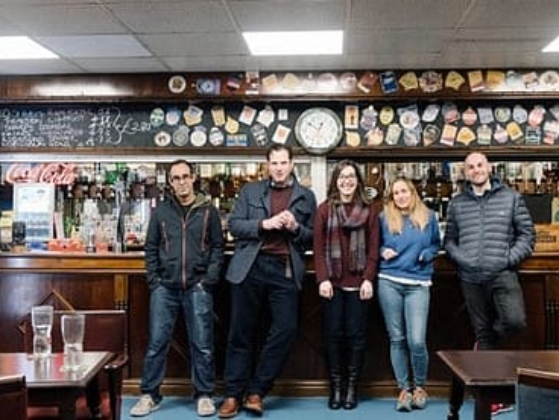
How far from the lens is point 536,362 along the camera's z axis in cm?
247

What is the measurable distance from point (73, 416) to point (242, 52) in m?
3.06

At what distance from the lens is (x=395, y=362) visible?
4438mm

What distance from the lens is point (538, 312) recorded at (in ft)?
15.6

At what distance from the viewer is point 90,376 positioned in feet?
7.83

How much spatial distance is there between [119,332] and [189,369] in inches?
70.2

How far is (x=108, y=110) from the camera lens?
5.58 metres

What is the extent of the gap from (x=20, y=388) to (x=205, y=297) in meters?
2.57

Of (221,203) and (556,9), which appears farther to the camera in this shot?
(221,203)

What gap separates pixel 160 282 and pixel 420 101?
235 cm

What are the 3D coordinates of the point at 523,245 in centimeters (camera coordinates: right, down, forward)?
(145, 21, 422)

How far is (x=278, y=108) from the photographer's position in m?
5.44

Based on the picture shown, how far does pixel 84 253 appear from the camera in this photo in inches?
199

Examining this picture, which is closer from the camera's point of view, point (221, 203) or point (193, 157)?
point (193, 157)

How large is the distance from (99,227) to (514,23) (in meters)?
4.05

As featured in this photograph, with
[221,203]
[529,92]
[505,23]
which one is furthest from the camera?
[221,203]

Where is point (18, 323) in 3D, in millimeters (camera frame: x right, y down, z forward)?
(-1793, 780, 5014)

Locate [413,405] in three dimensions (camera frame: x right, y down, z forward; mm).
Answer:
(853, 1236, 4515)

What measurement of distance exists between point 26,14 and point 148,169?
2.73 meters

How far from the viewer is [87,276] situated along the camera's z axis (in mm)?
4981

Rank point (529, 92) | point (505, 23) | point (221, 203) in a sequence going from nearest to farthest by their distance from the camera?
point (505, 23) < point (529, 92) < point (221, 203)

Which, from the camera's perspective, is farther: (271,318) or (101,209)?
(101,209)

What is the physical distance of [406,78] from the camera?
5282 millimetres
